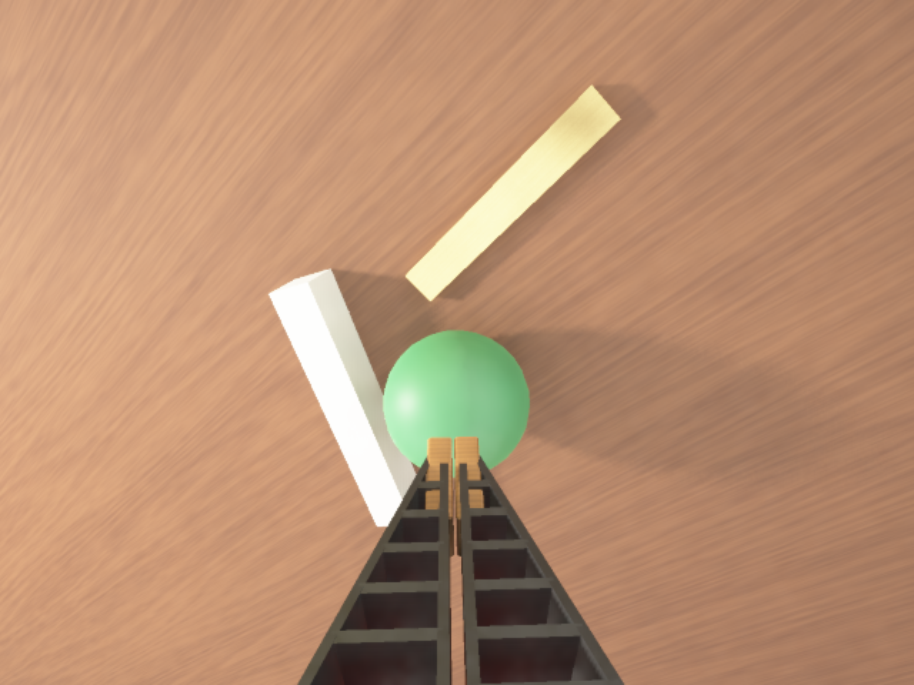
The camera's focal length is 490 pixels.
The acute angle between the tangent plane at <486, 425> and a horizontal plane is 36 deg.
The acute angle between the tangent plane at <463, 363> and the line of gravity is 27 deg.
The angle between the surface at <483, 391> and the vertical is 40 deg.
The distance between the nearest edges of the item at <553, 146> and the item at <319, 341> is 4 cm.
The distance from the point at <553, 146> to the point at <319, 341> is 14 cm.
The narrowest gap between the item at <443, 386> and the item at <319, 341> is 2 cm.
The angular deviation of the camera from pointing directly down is 26 deg.
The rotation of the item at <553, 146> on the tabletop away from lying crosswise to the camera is 46 deg.
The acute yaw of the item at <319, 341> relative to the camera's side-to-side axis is 72 deg.
